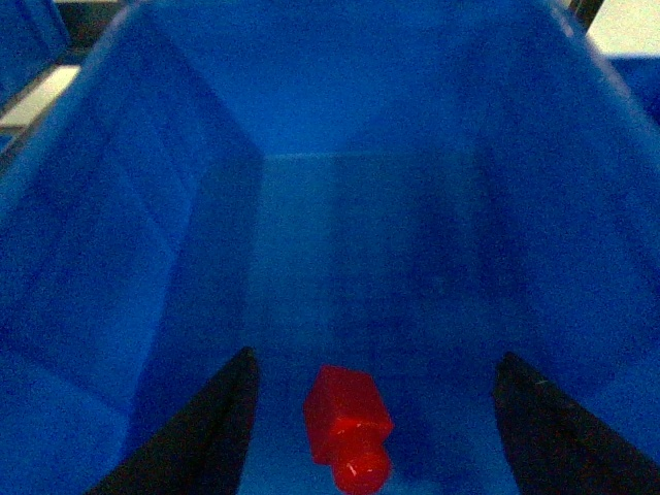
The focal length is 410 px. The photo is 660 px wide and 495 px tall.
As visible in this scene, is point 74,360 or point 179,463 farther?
point 74,360

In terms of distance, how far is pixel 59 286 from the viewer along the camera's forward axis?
22.1cm

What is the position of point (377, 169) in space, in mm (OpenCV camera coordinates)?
(45, -93, 438)

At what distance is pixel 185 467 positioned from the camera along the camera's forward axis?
0.211ft

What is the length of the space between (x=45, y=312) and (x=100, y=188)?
8.9 cm

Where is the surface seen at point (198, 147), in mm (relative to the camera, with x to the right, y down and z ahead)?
(-134, -108, 406)

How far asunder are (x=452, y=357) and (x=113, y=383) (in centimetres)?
23.5

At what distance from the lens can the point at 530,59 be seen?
31.0 cm

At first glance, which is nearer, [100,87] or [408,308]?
[100,87]

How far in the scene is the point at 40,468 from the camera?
0.20 meters

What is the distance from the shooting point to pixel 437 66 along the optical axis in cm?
37.0

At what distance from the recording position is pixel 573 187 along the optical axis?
0.26 metres

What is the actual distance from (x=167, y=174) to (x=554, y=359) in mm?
334

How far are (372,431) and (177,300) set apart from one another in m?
0.21

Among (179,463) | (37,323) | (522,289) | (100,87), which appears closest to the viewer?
(179,463)

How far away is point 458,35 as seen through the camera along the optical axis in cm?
34.8

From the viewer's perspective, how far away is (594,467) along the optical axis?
2.68 inches

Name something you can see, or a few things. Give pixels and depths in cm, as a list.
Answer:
- small glossy red plastic brick (348, 427): 21.4 cm
